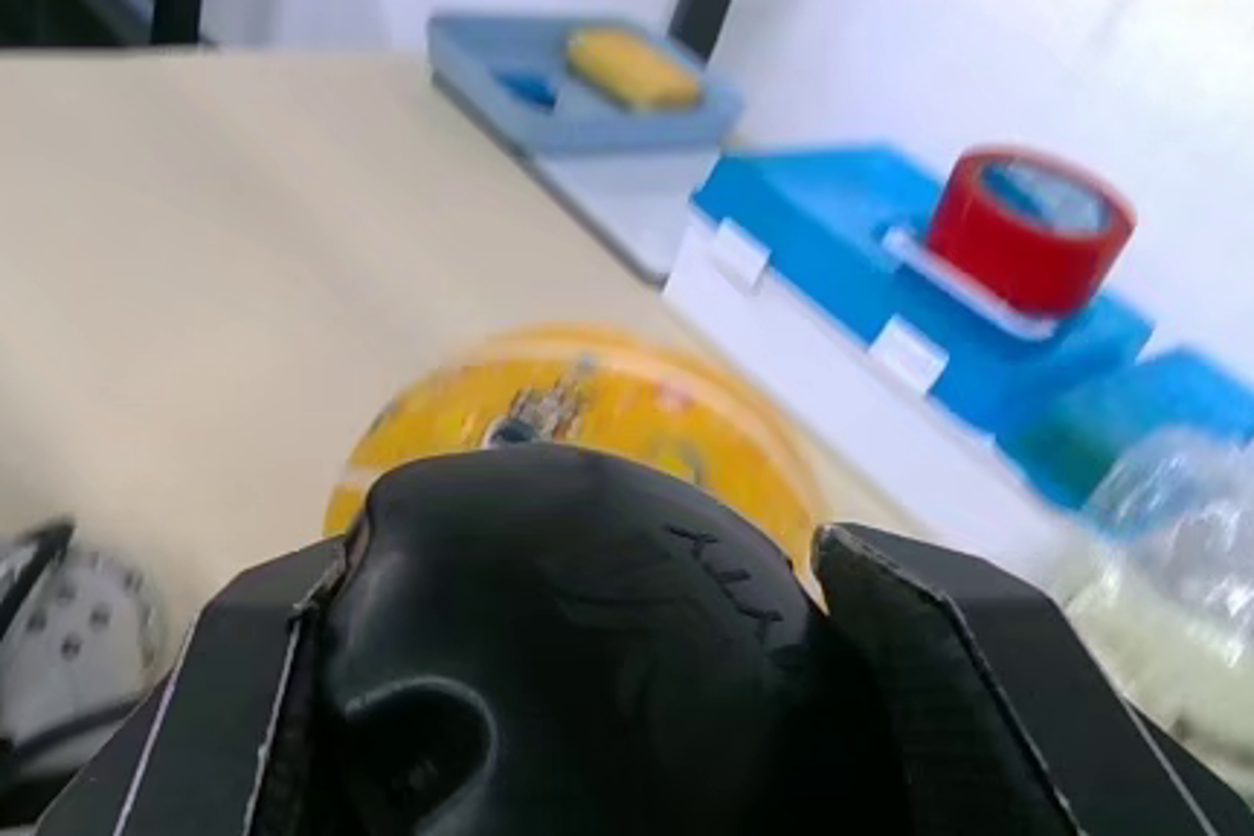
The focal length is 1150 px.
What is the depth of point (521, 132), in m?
0.771
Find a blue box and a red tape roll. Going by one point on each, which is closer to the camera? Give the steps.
Blue box: at (500, 62), depth ≈ 84.6 cm
Red tape roll: at (1029, 227), depth ≈ 56.5 cm
Depths: 56.5 < 84.6
Closer: red tape roll
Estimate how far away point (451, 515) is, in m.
0.082
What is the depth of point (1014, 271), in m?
0.573
